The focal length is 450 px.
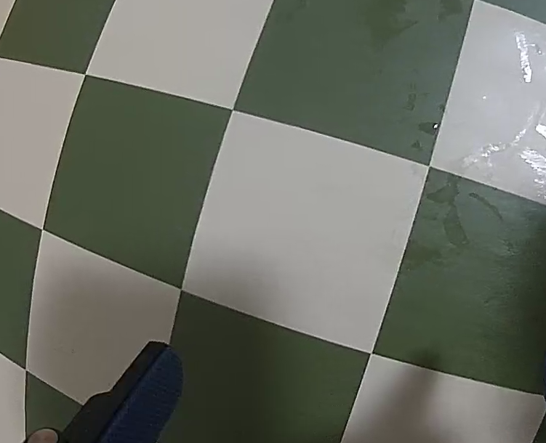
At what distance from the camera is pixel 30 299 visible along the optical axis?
19.8 cm

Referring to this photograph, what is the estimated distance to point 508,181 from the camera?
15.2 cm

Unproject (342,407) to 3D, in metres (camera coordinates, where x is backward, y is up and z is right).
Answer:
(-0.166, -0.074, 0.026)

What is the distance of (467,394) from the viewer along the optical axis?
0.508ft

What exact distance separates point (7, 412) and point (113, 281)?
119 mm

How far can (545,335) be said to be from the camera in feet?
0.49

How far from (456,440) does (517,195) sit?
4.06 inches

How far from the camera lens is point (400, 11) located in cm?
16.0

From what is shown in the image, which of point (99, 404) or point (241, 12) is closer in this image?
point (99, 404)

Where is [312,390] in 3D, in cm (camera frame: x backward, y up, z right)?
(-16.8, -6.7, 1.4)

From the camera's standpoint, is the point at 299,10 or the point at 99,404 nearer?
the point at 99,404

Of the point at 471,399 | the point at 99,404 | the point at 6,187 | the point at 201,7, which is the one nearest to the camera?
the point at 99,404

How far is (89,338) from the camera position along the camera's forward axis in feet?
0.62

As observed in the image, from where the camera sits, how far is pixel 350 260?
6.49 inches

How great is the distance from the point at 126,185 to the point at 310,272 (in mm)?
86

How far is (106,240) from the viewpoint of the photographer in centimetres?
18.7

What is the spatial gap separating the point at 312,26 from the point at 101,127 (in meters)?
0.10

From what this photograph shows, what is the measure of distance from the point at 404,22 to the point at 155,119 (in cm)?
11.0

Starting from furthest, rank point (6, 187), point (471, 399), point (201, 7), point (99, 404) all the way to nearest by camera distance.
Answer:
1. point (6, 187)
2. point (201, 7)
3. point (471, 399)
4. point (99, 404)

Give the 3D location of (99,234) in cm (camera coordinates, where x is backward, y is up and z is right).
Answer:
(-18.8, -0.6, -7.7)

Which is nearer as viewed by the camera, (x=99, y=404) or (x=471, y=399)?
(x=99, y=404)

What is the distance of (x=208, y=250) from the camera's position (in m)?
0.18

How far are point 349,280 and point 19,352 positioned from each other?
0.17 metres
